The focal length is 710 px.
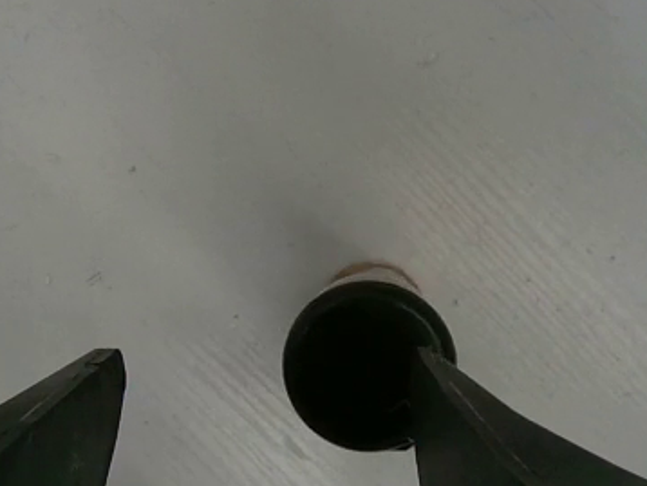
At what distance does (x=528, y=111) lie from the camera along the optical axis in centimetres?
26.0

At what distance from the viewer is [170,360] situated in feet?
0.89

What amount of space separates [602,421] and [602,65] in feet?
0.42

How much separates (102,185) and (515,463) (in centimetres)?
22.2

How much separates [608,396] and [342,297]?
0.14 meters

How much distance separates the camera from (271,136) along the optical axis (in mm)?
267

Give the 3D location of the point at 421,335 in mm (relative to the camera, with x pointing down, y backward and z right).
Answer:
(22, -165, 23)

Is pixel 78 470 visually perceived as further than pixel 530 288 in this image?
No

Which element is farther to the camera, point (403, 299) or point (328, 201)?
point (328, 201)

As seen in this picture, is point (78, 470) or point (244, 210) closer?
point (78, 470)

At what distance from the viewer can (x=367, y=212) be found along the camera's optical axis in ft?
0.87

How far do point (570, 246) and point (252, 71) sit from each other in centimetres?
13.3

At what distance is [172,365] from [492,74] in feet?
0.53

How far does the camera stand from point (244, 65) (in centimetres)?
26.8

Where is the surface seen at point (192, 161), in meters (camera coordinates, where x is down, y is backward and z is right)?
(-0.031, -0.270, -0.050)

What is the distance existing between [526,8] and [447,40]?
0.098 ft

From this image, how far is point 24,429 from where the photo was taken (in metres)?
0.10

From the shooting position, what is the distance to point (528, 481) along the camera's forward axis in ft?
0.26

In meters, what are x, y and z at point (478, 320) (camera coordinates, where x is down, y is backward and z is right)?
(0.029, -0.263, 0.057)

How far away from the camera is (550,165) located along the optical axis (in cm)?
26.0

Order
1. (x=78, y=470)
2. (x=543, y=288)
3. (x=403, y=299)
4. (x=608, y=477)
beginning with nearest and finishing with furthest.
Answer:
(x=608, y=477)
(x=78, y=470)
(x=403, y=299)
(x=543, y=288)

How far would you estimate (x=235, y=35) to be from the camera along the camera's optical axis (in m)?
0.27

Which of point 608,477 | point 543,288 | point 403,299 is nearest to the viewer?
point 608,477
